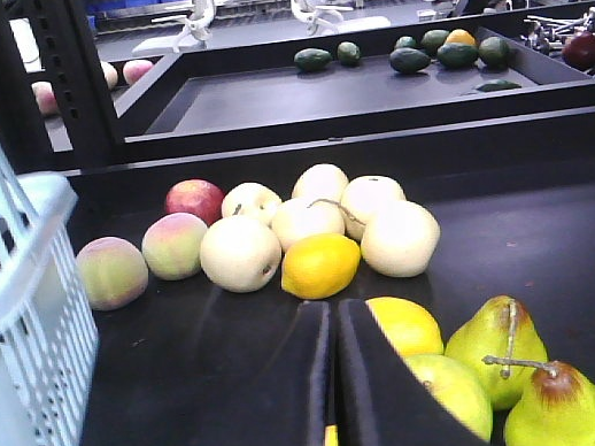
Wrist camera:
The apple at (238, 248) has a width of 0.085 m.
